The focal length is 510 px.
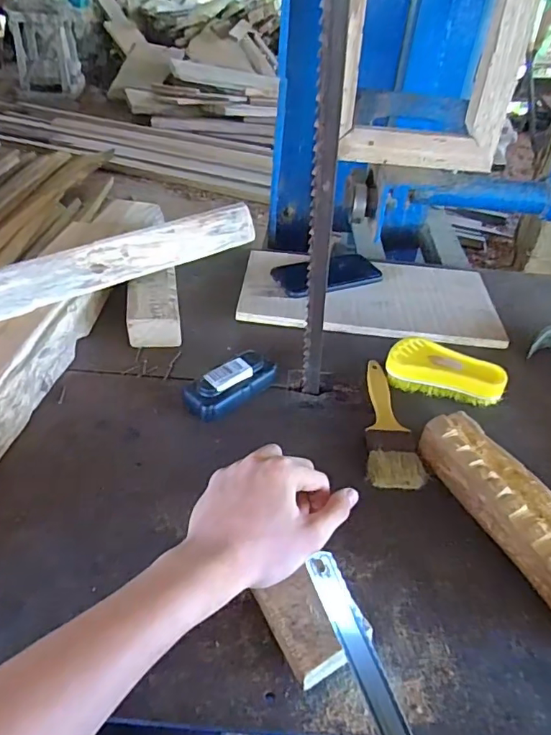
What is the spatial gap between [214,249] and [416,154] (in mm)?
322

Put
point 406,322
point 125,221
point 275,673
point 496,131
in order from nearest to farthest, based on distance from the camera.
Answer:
point 275,673 < point 496,131 < point 406,322 < point 125,221

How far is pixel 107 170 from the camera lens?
7.591ft

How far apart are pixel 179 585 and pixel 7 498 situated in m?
0.206

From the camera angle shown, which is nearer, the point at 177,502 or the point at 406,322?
the point at 177,502

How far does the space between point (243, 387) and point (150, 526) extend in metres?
0.174

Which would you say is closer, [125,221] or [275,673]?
[275,673]

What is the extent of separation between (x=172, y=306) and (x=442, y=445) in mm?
338

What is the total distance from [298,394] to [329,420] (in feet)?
0.176

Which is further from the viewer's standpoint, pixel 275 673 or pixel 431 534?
pixel 431 534

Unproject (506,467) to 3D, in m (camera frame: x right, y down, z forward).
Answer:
(0.203, 0.088, 0.452)

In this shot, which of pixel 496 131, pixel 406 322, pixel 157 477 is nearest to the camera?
pixel 496 131

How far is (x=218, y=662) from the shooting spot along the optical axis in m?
0.353

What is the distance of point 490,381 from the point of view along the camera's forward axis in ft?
1.737

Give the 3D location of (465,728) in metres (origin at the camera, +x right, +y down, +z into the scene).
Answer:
(0.122, 0.232, 0.331)

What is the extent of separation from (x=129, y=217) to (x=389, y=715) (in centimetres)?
72.5

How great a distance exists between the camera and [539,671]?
358mm

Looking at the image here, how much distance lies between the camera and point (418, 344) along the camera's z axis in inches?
22.63

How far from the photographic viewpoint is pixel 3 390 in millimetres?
485

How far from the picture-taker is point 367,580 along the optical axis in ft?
1.322

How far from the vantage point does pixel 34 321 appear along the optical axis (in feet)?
1.797

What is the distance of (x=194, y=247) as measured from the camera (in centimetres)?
65.5

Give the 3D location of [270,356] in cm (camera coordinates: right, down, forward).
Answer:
(-0.6, -1.3, 60.8)
